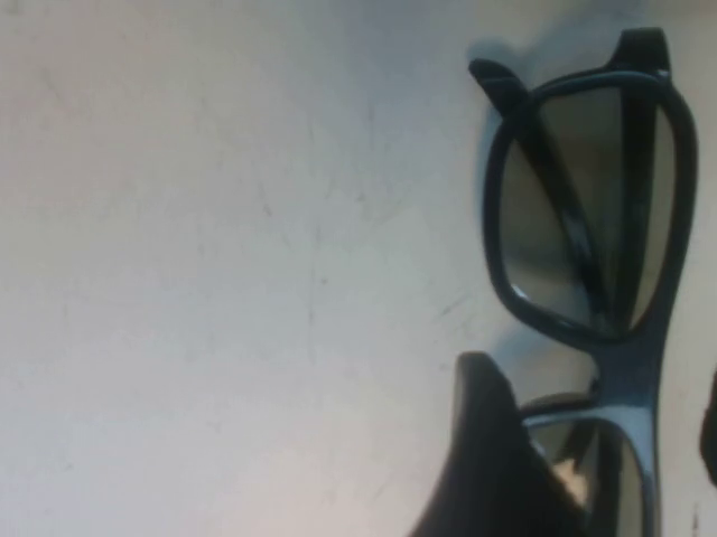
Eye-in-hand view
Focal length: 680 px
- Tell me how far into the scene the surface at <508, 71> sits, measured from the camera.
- approximately 169mm
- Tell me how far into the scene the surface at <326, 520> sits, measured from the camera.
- approximately 193mm
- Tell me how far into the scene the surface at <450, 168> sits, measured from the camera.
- approximately 174mm
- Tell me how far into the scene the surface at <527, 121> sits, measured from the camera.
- approximately 172mm
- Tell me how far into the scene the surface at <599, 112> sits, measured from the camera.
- approximately 174mm
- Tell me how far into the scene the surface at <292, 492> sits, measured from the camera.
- approximately 190mm
